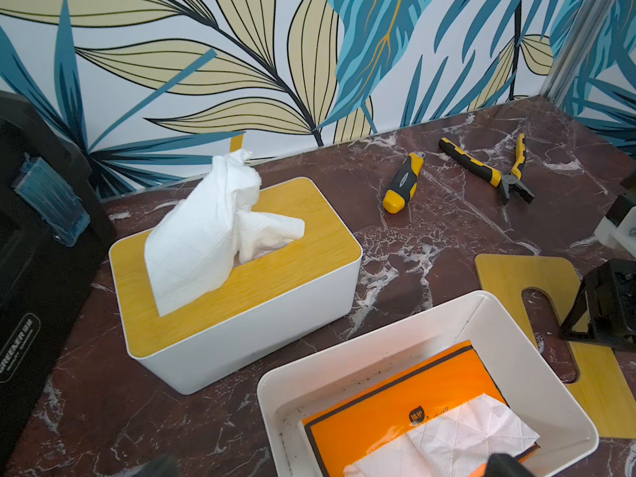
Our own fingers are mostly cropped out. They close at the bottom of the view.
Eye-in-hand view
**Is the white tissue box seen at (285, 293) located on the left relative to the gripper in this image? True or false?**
True.

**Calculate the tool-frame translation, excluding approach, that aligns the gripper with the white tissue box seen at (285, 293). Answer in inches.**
1.5 inches left / 1.7 inches down.

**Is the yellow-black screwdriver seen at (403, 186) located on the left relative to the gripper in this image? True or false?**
False.

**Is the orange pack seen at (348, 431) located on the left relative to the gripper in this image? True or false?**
False.

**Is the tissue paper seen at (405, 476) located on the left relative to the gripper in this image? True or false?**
False.

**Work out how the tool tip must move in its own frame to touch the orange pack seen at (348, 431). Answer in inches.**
0.5 inches right / 4.1 inches down / 3.9 inches forward.

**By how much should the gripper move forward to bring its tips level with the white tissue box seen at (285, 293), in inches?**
7.2 inches.

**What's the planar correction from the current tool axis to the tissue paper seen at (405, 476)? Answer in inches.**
2.0 inches right / 4.5 inches down.

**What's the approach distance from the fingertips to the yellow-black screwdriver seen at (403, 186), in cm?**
41.6 centimeters.

